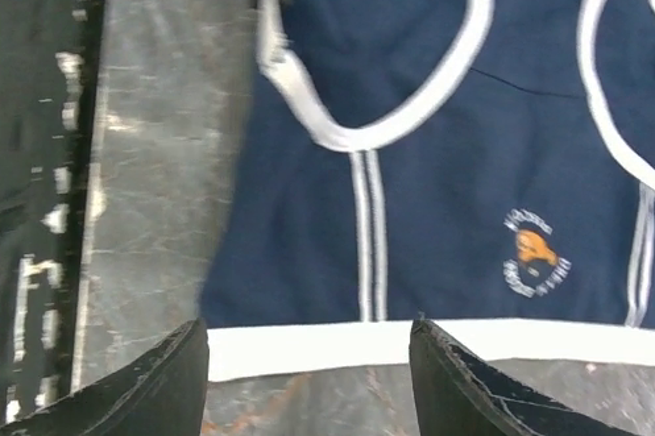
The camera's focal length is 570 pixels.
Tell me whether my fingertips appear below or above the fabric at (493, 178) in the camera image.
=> Below
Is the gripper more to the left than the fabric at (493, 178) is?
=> Yes
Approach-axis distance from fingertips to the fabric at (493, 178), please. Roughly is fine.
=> 10 centimeters
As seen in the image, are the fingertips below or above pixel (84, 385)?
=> Above
